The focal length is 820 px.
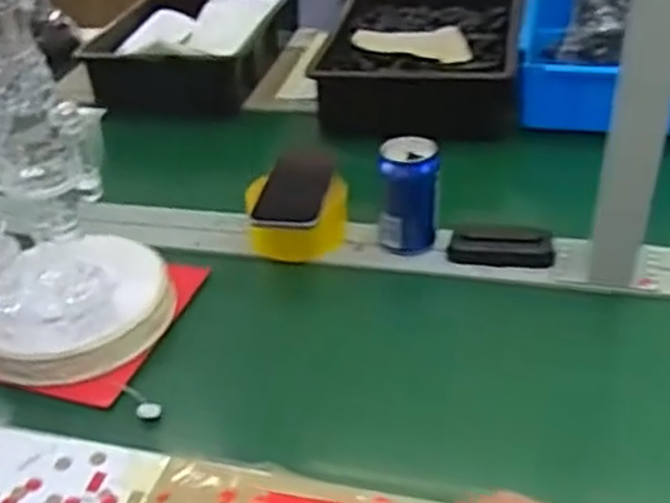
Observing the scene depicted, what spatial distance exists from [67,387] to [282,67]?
2.495 ft

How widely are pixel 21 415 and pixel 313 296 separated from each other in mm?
343

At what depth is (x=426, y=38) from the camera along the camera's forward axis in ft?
4.08

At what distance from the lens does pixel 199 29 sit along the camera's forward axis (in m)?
1.45

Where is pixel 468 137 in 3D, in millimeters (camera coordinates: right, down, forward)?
(183, -157, 1178)

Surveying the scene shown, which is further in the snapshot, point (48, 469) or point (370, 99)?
point (370, 99)

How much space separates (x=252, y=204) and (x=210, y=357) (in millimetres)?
175

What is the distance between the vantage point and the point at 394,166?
0.86 meters

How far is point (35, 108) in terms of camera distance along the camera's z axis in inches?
28.08

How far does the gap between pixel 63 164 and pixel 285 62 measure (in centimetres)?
68.7

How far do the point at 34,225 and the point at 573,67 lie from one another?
693 millimetres

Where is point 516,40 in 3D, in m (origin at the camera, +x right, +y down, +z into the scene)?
(0.243, -0.284, 1.160)

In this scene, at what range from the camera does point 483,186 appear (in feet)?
4.00

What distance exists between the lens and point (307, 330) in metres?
0.94

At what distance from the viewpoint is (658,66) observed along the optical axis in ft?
2.40

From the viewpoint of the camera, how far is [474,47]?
1241mm

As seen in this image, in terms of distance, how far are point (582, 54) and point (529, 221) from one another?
237 mm

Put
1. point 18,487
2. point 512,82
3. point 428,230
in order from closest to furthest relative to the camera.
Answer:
point 18,487, point 428,230, point 512,82

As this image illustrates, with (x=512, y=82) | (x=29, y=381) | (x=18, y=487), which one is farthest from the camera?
(x=512, y=82)

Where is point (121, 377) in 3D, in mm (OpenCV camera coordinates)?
(-206, 122, 777)

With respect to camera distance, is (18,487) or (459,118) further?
(459,118)

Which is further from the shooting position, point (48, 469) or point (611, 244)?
point (611, 244)

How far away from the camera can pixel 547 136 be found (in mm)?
1144
